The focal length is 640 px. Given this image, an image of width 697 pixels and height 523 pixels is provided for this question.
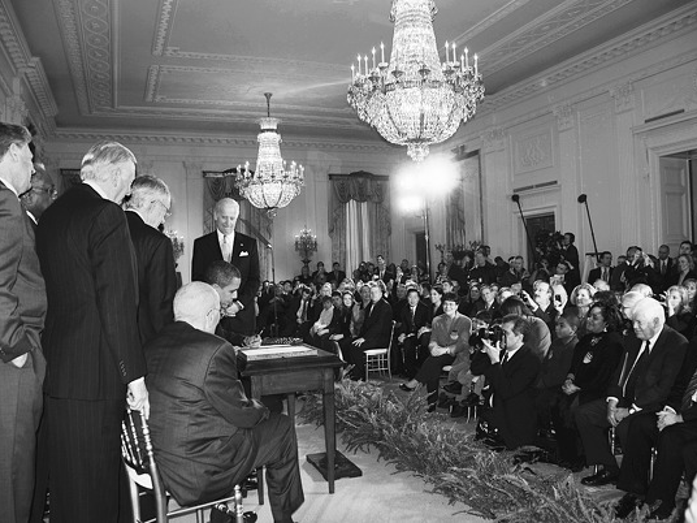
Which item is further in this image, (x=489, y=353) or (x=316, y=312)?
(x=316, y=312)

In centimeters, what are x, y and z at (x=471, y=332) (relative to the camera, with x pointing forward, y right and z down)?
(690, 134, 77)

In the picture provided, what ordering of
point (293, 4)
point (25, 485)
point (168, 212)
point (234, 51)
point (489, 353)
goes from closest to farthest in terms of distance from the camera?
point (25, 485), point (168, 212), point (489, 353), point (293, 4), point (234, 51)

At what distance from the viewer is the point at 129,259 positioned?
2.41 m

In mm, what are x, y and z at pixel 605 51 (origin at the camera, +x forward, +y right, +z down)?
(9904, 4030, -3295)

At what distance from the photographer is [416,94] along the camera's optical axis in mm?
5663

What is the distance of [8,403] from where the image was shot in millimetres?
2351

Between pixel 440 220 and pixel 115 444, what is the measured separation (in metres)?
13.7

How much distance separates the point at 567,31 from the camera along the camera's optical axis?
9267mm

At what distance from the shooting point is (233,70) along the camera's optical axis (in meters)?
10.9

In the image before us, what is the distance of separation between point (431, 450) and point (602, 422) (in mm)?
1127

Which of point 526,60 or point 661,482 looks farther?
point 526,60

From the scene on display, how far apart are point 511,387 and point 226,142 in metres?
12.5

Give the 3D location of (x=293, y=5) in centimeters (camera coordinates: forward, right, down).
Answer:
(827, -71, -331)

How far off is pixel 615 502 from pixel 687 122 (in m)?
7.33

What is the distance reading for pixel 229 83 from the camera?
11658 millimetres

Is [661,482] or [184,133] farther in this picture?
[184,133]

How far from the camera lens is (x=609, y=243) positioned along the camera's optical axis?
10.4m

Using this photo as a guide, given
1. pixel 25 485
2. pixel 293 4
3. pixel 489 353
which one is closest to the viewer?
pixel 25 485

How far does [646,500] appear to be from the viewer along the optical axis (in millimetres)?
3411

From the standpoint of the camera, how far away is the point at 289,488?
288cm

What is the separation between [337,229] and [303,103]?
4.40 meters

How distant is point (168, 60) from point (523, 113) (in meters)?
6.56
